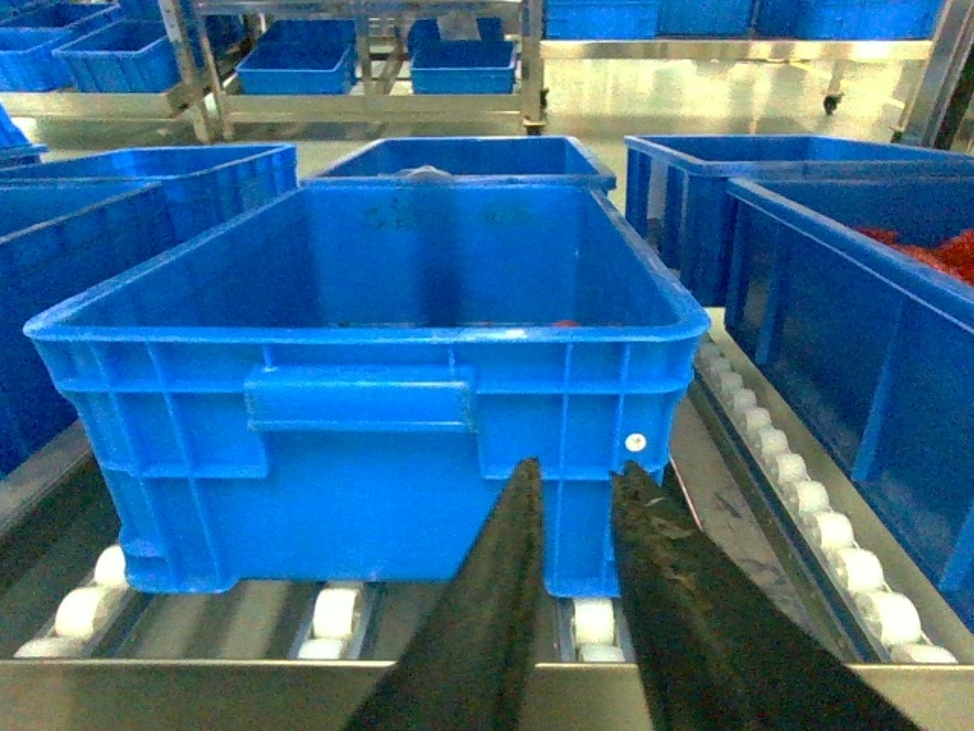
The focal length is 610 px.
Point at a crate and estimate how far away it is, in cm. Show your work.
Pixel: (315, 396)
Edges: (56, 383), (683, 390)
Apparent span = √((683 - 56)² + (390 - 383)²) = 627 px
Real span ≈ 29.1 cm
Depth = focal length · real span / apparent span = 610 · 29.1 / 627 = 28.3 cm
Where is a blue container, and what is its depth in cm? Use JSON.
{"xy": [69, 236], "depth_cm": 50.4}
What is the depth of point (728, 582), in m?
0.07
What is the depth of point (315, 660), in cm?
28.3
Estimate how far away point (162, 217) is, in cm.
67.6
